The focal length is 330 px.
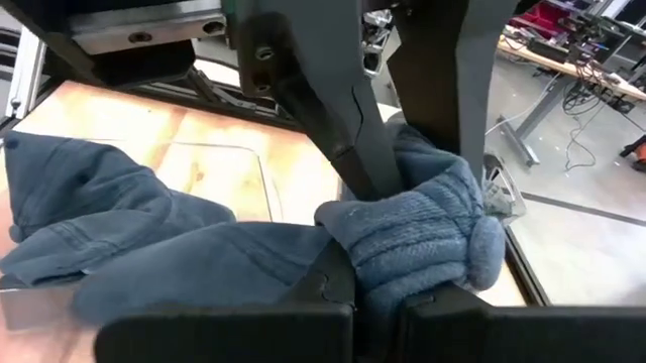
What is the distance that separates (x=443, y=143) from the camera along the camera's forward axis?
0.106 metres

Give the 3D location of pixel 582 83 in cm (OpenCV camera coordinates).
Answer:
(176.8, -68.6, 219.3)

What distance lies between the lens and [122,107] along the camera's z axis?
1.666ft

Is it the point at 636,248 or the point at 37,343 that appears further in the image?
the point at 636,248

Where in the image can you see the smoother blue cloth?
(193, 263)

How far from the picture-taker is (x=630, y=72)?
4.438 m

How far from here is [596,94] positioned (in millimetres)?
2319

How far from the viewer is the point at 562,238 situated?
2067 mm

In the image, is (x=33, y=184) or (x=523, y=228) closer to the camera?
(x=33, y=184)

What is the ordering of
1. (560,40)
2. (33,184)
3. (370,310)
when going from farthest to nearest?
(560,40) → (33,184) → (370,310)

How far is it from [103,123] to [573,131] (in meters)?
4.266

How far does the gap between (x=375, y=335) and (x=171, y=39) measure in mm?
97

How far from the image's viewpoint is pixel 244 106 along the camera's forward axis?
1.853 ft

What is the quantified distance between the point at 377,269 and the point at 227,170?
0.438m

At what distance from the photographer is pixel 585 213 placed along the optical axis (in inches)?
93.13

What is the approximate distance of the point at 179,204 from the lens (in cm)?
29.6

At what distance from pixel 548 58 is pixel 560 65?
82 mm

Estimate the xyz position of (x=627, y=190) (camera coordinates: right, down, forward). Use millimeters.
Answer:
(2689, 61, 2848)
